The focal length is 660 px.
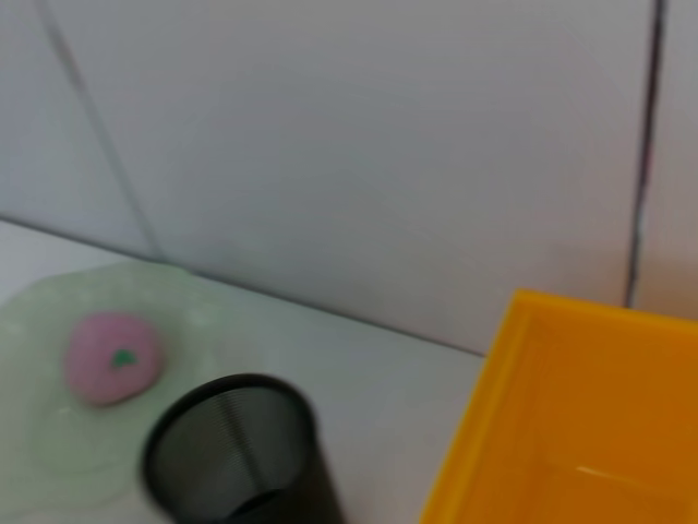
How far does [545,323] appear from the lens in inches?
13.14

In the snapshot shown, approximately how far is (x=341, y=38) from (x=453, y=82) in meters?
0.066

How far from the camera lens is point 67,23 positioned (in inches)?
18.40

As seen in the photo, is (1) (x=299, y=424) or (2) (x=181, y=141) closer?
(1) (x=299, y=424)

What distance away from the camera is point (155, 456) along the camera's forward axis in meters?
0.311

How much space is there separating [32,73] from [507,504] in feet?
1.531

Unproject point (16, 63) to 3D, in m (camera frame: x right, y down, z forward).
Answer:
(-0.268, -0.158, 0.526)

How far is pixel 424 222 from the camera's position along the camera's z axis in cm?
41.4

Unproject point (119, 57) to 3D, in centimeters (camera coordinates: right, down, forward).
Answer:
(-16.4, -14.3, 46.3)

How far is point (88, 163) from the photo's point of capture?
56.4 centimetres

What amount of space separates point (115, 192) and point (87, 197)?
0.148 feet

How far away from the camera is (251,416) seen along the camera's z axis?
0.343m

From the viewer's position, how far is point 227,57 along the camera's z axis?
411 mm

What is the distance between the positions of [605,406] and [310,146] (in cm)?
23.2

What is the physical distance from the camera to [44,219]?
0.673m

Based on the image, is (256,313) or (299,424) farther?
(256,313)

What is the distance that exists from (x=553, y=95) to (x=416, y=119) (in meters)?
0.080

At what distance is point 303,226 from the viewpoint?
47.8 centimetres

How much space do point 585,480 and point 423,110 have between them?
0.226 meters

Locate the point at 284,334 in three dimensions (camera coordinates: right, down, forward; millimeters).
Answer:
(-55, 54, 503)

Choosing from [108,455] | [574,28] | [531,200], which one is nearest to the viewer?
[574,28]

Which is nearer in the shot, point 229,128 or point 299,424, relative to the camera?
point 299,424

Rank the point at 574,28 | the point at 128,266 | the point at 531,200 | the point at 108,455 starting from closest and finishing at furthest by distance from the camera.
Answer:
the point at 574,28, the point at 531,200, the point at 108,455, the point at 128,266
